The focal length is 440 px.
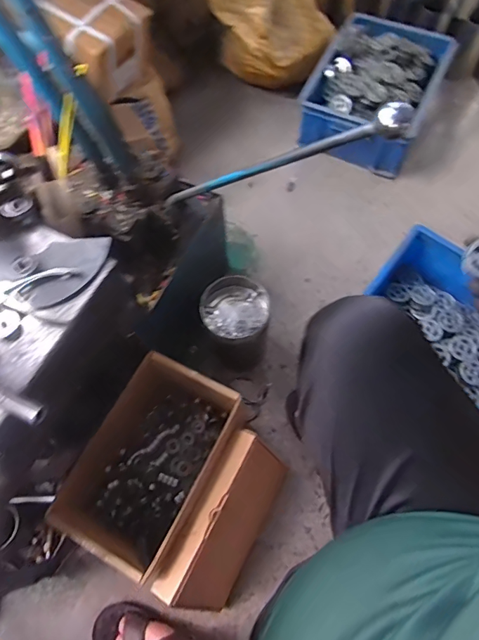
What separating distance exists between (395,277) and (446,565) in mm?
757

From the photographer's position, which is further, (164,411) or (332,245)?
(332,245)

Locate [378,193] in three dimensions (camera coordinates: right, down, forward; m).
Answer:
(0.374, -0.340, 1.177)

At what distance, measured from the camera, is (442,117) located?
1.323m

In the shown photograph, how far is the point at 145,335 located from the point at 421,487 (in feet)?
2.163

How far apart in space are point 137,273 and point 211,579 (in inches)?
21.78

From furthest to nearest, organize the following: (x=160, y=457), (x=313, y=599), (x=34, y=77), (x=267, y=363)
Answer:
1. (x=267, y=363)
2. (x=160, y=457)
3. (x=34, y=77)
4. (x=313, y=599)

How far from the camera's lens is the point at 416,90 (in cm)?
120.4

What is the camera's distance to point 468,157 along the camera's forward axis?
1.348 metres

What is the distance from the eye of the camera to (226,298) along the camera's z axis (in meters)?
0.858

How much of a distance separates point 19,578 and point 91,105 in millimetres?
786

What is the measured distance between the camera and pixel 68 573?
838 millimetres

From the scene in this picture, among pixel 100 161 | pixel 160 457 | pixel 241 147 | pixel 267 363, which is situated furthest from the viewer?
pixel 241 147

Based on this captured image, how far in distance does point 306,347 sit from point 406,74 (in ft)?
3.543

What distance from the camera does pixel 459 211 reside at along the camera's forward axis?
45.35 inches

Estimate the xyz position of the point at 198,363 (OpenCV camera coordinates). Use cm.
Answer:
(-9.3, 9.8, 98.9)

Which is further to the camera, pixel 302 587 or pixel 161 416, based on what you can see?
pixel 161 416

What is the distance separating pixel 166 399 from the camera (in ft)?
2.961

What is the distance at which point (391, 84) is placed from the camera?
1124 mm

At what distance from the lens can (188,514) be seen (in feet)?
2.265

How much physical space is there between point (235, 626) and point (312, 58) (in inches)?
55.33

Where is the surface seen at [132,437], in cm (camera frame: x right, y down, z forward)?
(-21.2, 23.2, 86.3)

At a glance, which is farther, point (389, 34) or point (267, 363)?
point (389, 34)
